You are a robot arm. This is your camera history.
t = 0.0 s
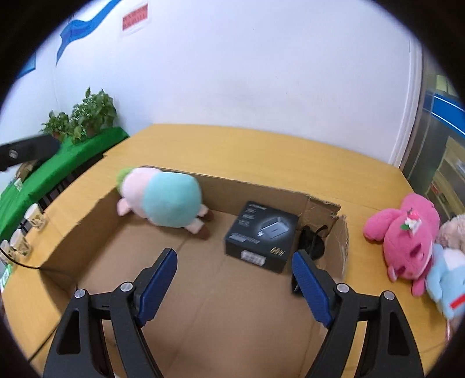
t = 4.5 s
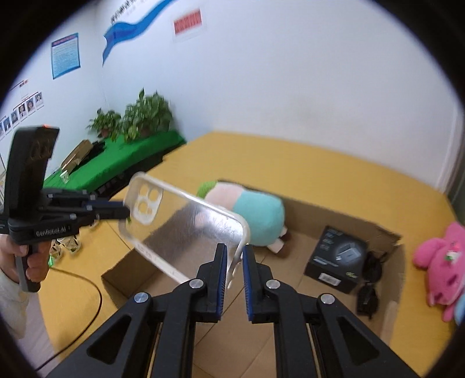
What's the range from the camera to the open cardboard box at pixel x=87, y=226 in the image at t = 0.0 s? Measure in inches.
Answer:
~10.3 in.
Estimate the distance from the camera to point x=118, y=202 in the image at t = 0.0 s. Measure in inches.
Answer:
~12.7 in.
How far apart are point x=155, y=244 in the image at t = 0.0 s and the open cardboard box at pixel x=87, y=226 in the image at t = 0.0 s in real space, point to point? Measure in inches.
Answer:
~6.1 in.
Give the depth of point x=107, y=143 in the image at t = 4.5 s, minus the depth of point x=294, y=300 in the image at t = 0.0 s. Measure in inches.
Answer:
43.6 in.
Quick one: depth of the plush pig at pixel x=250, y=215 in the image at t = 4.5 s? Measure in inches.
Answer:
~12.0 in.
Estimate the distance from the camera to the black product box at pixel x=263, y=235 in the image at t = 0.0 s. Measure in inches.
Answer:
~10.3 in.
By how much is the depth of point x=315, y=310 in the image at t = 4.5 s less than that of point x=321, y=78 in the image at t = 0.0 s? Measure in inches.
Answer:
18.1 in.
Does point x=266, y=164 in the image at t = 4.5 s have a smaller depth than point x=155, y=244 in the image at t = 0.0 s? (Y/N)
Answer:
N.
